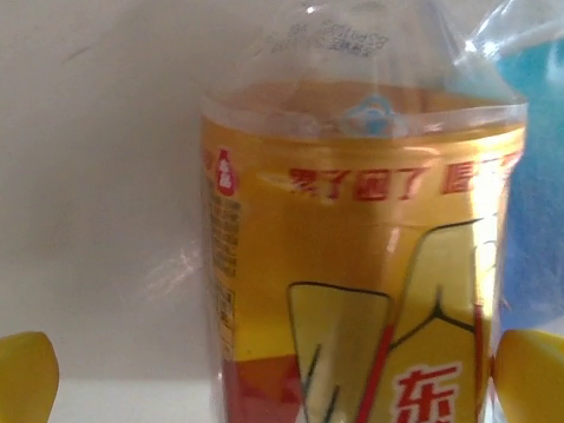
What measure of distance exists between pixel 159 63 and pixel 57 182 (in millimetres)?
38

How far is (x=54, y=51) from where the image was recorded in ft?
0.32

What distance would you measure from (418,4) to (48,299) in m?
0.12

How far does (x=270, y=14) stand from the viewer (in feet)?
0.34

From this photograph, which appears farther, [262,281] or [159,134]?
[159,134]

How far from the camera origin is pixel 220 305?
0.08 m

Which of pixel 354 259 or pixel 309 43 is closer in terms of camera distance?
pixel 354 259

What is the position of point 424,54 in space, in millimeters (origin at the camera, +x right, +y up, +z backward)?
(34, 38, -110)

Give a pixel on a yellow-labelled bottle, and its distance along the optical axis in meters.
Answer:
[360,291], 0.070 meters

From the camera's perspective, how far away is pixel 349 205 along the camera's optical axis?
0.07m

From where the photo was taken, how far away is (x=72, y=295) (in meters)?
0.12

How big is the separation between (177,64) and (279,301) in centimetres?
6.2

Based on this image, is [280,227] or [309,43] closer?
[280,227]

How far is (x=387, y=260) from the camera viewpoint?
68 millimetres

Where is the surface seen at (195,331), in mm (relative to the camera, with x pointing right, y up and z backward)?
(-25, -34, -133)

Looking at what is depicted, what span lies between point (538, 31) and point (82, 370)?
0.15 metres

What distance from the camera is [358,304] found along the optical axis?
0.230 feet

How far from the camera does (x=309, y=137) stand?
62 millimetres
